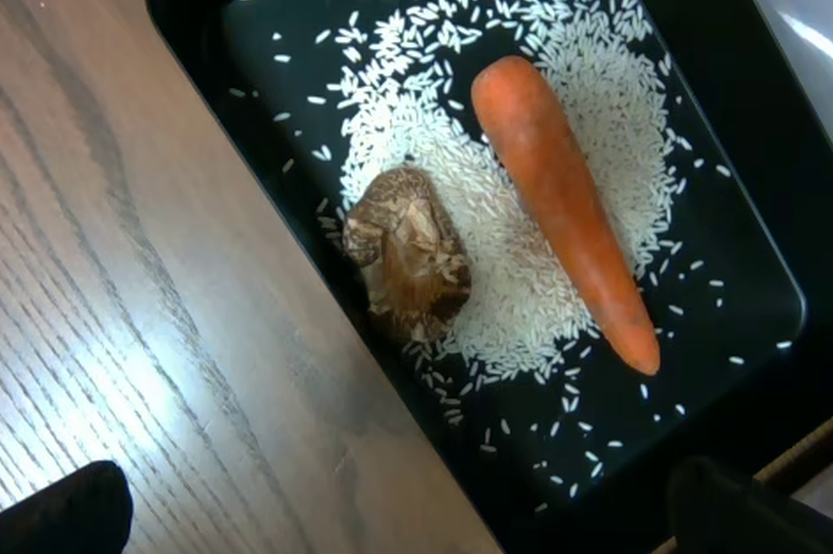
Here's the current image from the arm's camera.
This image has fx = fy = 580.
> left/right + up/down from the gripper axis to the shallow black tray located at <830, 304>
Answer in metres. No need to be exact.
right by 0.19 metres, down by 0.04 metres
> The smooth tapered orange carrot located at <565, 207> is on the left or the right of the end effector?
right
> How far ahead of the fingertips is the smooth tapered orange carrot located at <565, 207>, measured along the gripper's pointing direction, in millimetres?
138 millimetres
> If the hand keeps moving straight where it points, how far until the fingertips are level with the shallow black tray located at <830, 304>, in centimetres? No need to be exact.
15 centimetres
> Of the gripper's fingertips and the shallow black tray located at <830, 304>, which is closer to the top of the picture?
the shallow black tray located at <830, 304>
